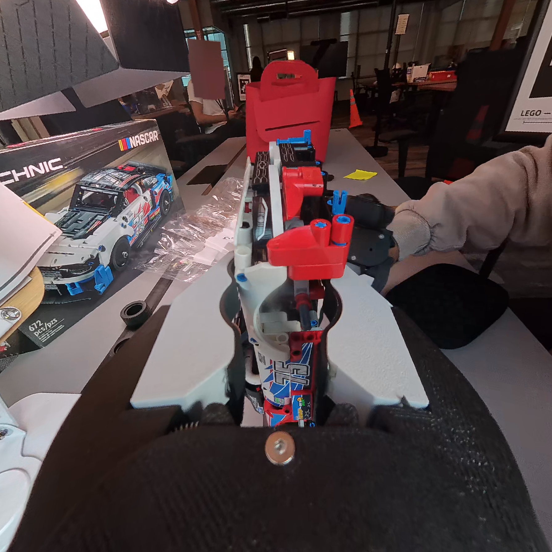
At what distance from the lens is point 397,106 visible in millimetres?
4273

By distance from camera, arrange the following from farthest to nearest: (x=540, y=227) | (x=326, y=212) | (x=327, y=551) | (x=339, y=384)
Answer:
(x=540, y=227) > (x=326, y=212) > (x=339, y=384) > (x=327, y=551)

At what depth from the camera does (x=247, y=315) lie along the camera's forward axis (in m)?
0.127

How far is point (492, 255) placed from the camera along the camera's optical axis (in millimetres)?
755

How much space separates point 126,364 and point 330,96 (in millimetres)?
994

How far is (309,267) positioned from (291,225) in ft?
0.079

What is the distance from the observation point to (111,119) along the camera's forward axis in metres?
0.669

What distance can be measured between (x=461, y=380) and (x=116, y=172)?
55.5 centimetres

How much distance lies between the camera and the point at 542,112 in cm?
54.9

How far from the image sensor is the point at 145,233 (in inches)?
20.95

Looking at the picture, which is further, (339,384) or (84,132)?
(84,132)

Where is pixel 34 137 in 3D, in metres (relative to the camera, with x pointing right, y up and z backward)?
(-0.617, 0.358, -0.658)

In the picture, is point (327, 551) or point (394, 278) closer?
point (327, 551)

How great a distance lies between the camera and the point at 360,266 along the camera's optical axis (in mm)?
318

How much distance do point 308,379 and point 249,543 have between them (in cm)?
12.5

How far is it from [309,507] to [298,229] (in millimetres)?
82

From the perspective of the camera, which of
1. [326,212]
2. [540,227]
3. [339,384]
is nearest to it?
[339,384]

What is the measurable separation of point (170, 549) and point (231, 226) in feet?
1.828

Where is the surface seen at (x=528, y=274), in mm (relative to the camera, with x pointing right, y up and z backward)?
(1467, 9, -1407)

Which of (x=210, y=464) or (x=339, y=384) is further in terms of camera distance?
(x=339, y=384)

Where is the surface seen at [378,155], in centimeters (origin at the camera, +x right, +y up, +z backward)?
(150.7, 175.8, -360.8)

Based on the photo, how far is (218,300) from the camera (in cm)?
9.6

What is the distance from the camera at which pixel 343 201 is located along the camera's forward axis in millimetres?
113
